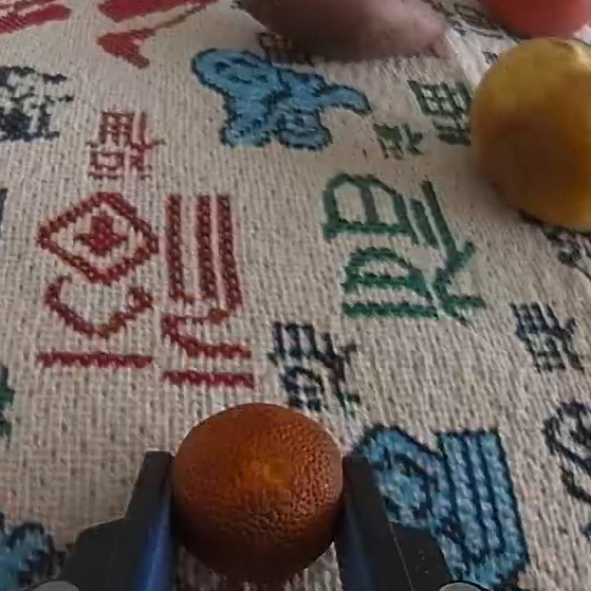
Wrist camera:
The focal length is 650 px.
In a nearest-first ordering of the small round orange fruit seen at (257,473) and the big yellow pear-like fruit seen at (574,139) by distance from the camera, would placing the big yellow pear-like fruit seen at (574,139) second be wrong or correct?
A: correct
B: wrong

A

If you widened the canvas to add room next to the small round orange fruit seen at (257,473) on the side away from the big yellow pear-like fruit seen at (574,139), which edge would you extend, left or right?
A: right
B: left

B

A tool is carried from the big yellow pear-like fruit seen at (574,139) straight over to the small round orange fruit seen at (257,473). Does it head left or right in the picture?
A: right
B: left

B

To make the big yellow pear-like fruit seen at (574,139) as far from the camera as the small round orange fruit seen at (257,473), which way would the big yellow pear-like fruit seen at (574,139) need to move, away from the camera or toward the camera?
A: away from the camera
B: toward the camera

B

